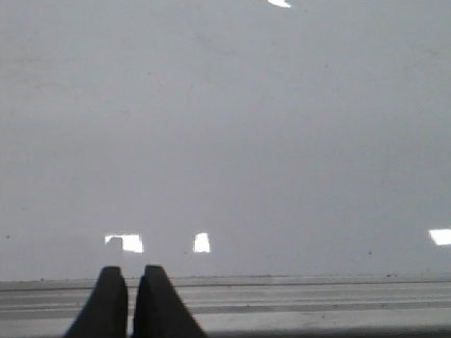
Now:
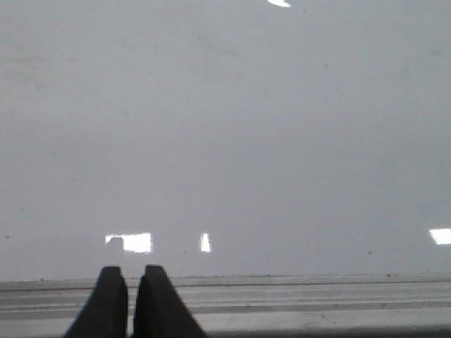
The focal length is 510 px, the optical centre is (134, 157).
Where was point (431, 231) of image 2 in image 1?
[431, 232]
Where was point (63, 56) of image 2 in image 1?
[64, 56]
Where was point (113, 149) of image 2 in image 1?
[114, 149]
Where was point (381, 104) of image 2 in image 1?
[381, 104]
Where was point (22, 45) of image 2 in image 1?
[22, 45]
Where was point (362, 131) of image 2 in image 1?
[362, 131]
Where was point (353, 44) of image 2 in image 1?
[353, 44]
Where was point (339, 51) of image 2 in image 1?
[339, 51]
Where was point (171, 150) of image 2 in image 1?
[172, 151]
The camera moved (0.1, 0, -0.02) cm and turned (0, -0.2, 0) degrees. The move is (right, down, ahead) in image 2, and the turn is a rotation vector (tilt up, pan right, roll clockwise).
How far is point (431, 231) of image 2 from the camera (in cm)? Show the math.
Match in image 1: (431, 232)
Lens distortion: small
Corrected for the turn = (431, 232) rotated by (0, 0.2, 0) degrees = (433, 232)
Shift in x = 433 − 431 = 2 px, too small to triangulate
Estimated depth ≈ 20.6 cm
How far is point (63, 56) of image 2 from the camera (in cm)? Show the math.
Match in image 1: (64, 56)
Lens distortion: small
Corrected for the turn = (64, 56) rotated by (0, 0.2, 0) degrees = (66, 56)
Shift in x = 66 − 63 = 3 px, too small to triangulate
Estimated depth ≈ 21.7 cm
